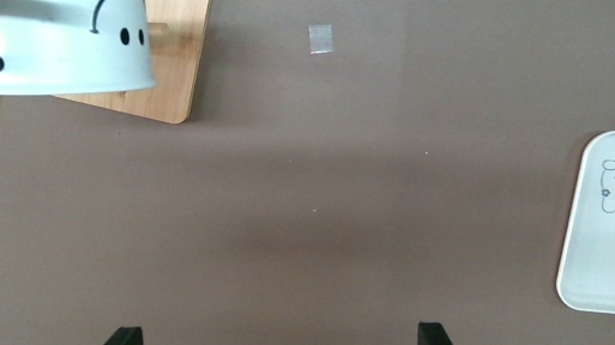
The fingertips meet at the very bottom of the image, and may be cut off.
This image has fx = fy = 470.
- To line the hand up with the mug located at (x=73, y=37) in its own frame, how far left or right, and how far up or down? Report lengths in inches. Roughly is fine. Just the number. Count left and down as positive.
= (4, -5)
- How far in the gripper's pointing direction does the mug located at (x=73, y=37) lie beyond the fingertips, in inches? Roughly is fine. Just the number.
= 3
